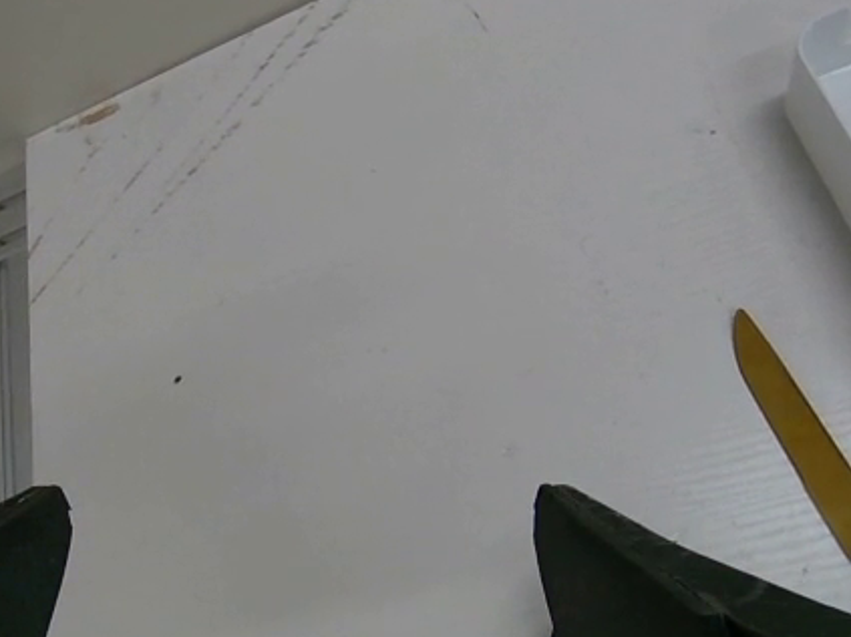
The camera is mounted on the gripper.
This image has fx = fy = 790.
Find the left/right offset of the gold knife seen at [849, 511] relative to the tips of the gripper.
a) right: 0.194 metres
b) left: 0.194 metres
a
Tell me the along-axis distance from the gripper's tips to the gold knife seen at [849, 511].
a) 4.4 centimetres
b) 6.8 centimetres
b
